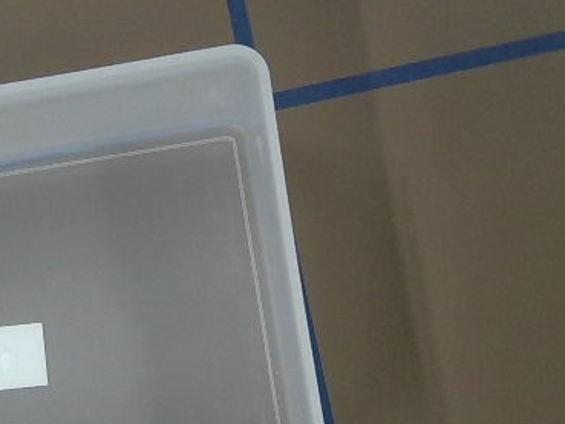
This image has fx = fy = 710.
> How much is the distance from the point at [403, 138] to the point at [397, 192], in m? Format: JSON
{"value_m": 0.030}
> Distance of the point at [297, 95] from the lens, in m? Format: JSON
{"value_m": 0.407}
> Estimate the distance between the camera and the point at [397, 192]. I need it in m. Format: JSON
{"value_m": 0.405}
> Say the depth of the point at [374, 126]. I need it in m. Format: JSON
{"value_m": 0.408}
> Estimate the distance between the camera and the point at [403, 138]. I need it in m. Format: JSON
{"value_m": 0.409}
